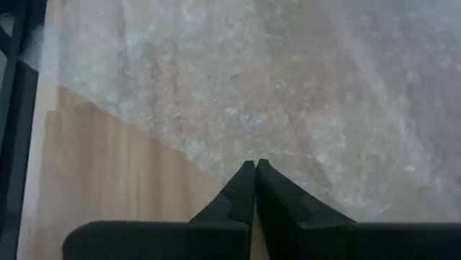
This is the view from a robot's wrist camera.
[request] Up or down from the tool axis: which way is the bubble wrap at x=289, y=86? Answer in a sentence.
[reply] In the gripper's frame, the vertical direction toward the bubble wrap at x=289, y=86 is up.
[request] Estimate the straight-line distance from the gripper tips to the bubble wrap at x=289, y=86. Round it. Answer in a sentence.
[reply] The bubble wrap at x=289, y=86 lies roughly 5 centimeters from the fingertips.
